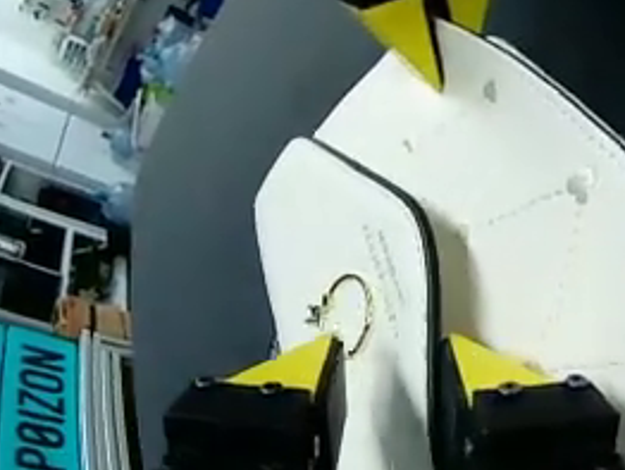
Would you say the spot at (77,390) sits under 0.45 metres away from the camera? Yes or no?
no

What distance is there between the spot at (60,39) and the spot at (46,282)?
Best guess: 2.62 metres.

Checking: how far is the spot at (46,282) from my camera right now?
Roughly 3.31 metres from the viewpoint.

